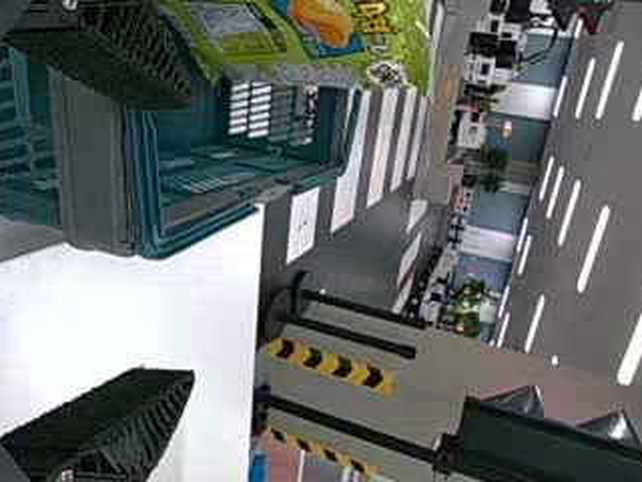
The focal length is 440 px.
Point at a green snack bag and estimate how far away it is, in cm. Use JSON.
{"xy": [348, 45], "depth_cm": 34.0}
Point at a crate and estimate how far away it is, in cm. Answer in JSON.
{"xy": [139, 179], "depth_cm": 19.1}
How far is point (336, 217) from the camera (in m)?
3.415
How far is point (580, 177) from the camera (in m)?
7.871
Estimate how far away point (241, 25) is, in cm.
33.4
